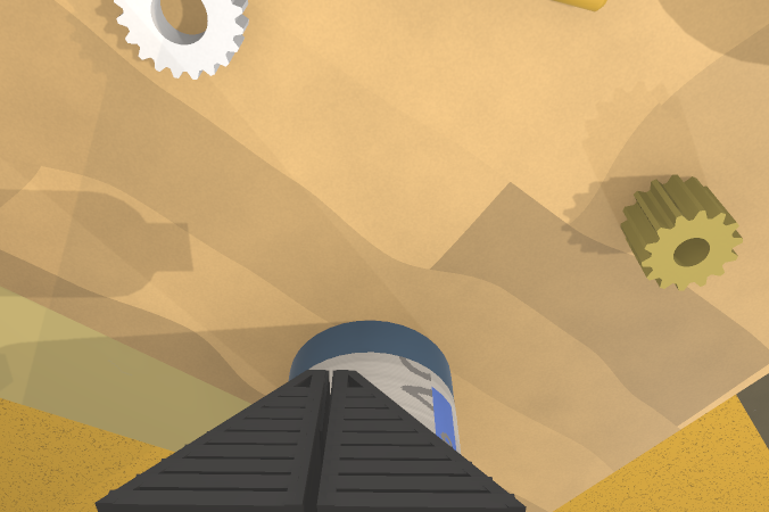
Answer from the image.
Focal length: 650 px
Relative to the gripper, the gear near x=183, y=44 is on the left.
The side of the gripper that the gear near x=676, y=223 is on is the right.
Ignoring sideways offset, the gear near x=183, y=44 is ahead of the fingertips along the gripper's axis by 48 mm.
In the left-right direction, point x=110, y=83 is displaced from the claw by 56 mm to the left.
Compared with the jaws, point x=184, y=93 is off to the left.
